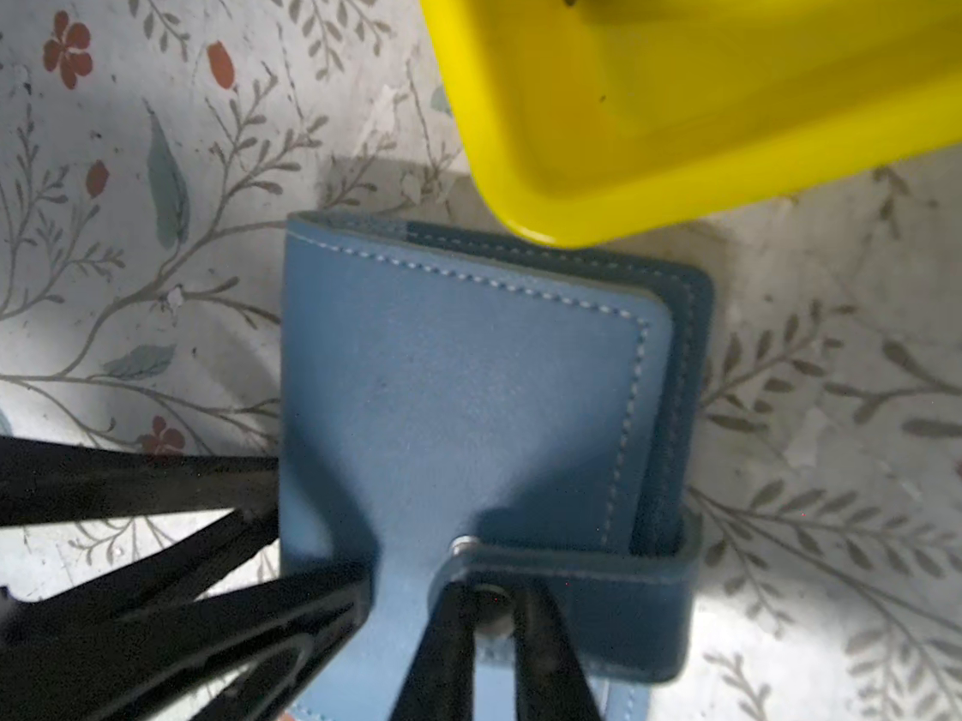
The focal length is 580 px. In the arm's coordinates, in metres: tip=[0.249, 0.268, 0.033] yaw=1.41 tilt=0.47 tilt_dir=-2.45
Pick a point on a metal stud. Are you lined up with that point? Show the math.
Metal stud: at (463, 546)
Spot straight below the gripper: (503, 616)
Error right in the image ≈ -0.009 m
Error up in the image ≈ 0.009 m
Image right, in the arm's axes = (cos(yaw), sin(yaw)) = (cos(1.41), sin(1.41)) = (0.160, 0.987)
Image up, in the arm's axes = (-sin(yaw), cos(yaw)) = (-0.987, 0.160)
Move = error right × image right + error up × image up = -0.009 × (0.160, 0.987) + 0.009 × (-0.987, 0.160) = (-0.010, -0.007) m
New position = tip + move = (0.249, 0.268) + (-0.010, -0.007) = (0.239, 0.261) m
Length of the move = √((-0.010)² + (-0.007)²) = 0.012 m
Lined up (within 0.02 m)? 0.012 < 0.02, so yes
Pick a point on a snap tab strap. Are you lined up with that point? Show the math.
Snap tab strap: at (600, 606)
Spot straight below the gripper: (503, 616)
Error right in the image ≈ 0.015 m
Error up in the image ≈ 0.005 m
Image right, in the arm's axes = (cos(yaw), sin(yaw)) = (cos(1.41), sin(1.41)) = (0.160, 0.987)
Image up, in the arm's axes = (-sin(yaw), cos(yaw)) = (-0.987, 0.160)
Move = error right × image right + error up × image up = 0.015 × (0.160, 0.987) + 0.005 × (-0.987, 0.160) = (-0.003, 0.016) m
New position = tip + move = (0.249, 0.268) + (-0.003, 0.016) = (0.246, 0.284) m
Length of the move = √((-0.003)² + 0.016²) = 0.016 m
Lined up (within 0.02 m)? 0.016 < 0.02, so yes
